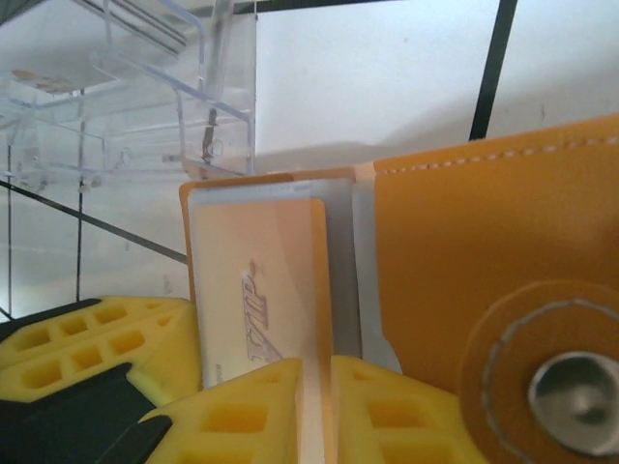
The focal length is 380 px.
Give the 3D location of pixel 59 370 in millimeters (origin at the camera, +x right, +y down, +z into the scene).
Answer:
(-75, 40, 113)

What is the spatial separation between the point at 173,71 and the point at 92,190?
9.0cm

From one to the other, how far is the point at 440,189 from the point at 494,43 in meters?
0.052

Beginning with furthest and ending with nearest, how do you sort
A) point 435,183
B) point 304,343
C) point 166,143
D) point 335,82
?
1. point 166,143
2. point 335,82
3. point 304,343
4. point 435,183

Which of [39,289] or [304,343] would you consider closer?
[304,343]

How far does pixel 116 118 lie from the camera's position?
0.600 ft

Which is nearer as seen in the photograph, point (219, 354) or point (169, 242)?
point (219, 354)

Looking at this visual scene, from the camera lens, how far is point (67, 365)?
0.369ft

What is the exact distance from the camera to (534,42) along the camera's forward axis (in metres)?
0.089

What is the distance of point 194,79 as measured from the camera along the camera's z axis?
5.94 inches

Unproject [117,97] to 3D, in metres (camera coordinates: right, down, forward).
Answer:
(-0.091, -0.066, 0.180)

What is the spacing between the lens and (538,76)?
89mm

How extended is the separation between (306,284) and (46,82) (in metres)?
0.145

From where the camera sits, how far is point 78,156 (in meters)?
0.208

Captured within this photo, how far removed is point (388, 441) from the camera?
0.057m

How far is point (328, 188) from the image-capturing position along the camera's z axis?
0.296 feet

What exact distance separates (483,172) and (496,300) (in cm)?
2.1

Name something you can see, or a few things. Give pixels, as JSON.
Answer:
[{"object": "metal snap stud", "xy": [571, 389]}]
